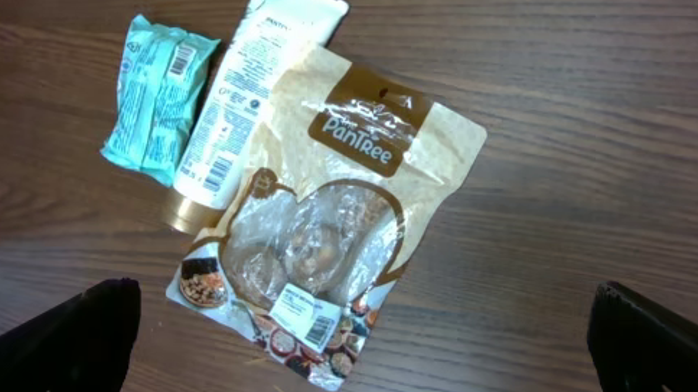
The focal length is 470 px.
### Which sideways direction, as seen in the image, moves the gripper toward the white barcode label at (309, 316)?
left

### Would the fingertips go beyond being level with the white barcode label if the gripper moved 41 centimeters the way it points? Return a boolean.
true

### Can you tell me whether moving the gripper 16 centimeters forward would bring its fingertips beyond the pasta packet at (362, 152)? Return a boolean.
false

